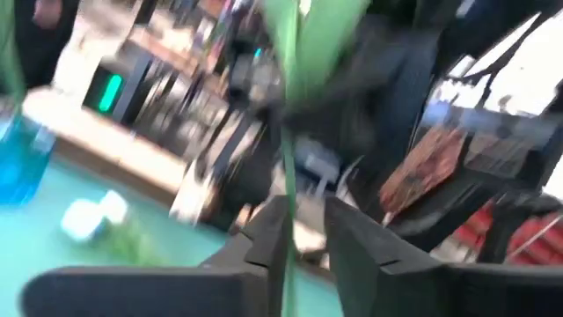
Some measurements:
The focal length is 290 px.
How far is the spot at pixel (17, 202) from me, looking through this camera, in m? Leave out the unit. 0.352
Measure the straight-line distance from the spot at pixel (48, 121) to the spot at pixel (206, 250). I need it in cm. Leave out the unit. 35.3
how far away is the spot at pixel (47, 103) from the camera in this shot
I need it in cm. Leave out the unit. 52.9
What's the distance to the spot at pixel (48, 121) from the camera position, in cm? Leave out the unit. 48.7
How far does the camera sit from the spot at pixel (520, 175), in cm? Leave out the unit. 12.3
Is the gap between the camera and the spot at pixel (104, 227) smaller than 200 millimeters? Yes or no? No
